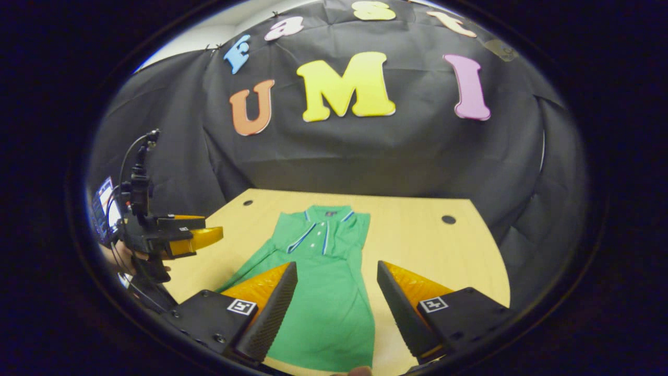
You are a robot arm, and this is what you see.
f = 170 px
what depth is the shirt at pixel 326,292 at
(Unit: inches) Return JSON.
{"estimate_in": 11.8}
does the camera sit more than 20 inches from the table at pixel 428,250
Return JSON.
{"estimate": false}
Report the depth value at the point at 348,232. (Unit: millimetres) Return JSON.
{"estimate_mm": 492}
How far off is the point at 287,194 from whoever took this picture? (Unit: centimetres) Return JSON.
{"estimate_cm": 77.4}
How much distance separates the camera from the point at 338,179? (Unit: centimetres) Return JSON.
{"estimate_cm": 68.9}
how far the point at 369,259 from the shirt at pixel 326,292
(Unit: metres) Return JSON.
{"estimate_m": 0.143}
